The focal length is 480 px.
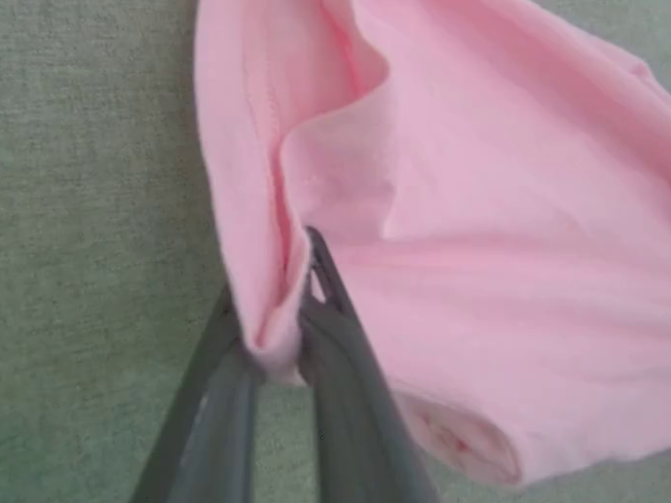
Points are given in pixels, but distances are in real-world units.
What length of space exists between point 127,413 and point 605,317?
16.5 cm

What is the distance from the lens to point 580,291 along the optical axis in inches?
7.12

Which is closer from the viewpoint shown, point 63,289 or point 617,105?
point 63,289

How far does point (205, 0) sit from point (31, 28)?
0.047 metres

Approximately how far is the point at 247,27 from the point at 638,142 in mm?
169

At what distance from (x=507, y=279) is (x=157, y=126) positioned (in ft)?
0.384

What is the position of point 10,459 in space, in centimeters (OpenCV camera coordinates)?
(-7.0, 4.5, 9.7)

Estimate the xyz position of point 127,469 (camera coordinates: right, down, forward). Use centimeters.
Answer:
(-4.8, 5.1, 10.9)

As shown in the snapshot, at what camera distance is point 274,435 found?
128 mm

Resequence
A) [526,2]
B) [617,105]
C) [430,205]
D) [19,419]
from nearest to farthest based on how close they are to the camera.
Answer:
[19,419]
[430,205]
[526,2]
[617,105]

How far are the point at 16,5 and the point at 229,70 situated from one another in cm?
5.5

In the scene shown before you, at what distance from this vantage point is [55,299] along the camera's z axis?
0.102 m

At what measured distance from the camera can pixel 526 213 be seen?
0.549ft

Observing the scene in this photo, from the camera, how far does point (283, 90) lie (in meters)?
0.126

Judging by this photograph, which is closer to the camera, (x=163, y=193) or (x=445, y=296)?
(x=163, y=193)

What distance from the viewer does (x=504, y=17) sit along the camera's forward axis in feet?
0.572

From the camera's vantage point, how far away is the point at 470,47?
0.176 m

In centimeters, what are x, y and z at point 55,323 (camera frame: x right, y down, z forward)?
(-6.3, 1.7, 10.2)

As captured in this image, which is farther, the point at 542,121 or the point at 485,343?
the point at 542,121

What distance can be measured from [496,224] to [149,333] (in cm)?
11.0

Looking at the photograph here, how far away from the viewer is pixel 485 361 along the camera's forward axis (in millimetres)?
151

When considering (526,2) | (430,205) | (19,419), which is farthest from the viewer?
(526,2)

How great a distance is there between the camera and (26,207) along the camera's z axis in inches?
3.94
